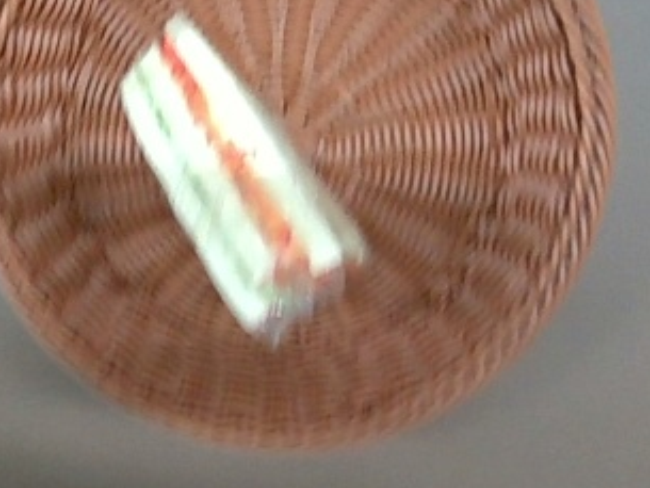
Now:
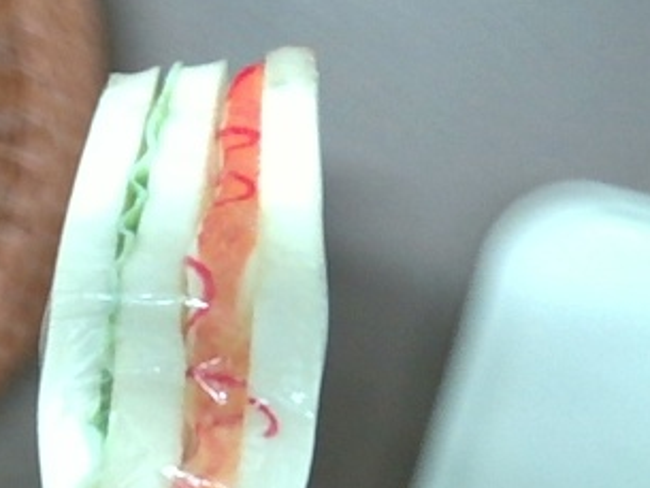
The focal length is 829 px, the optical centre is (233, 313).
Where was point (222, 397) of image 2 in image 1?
out of view
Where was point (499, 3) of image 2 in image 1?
out of view
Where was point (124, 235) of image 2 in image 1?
out of view
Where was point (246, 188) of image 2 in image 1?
out of view
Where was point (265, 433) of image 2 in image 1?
out of view
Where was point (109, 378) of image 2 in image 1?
out of view
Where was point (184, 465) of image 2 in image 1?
out of view
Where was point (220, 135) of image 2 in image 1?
out of view
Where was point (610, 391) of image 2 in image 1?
out of view
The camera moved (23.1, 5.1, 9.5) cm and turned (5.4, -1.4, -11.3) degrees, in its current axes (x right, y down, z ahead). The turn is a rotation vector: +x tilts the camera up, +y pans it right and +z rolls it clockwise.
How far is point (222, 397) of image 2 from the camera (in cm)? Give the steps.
Match in image 1: out of view, so can't triangulate
Depth: about 13.4 cm
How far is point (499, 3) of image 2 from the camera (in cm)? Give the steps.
Match in image 1: out of view, so can't triangulate
Depth: about 29.0 cm
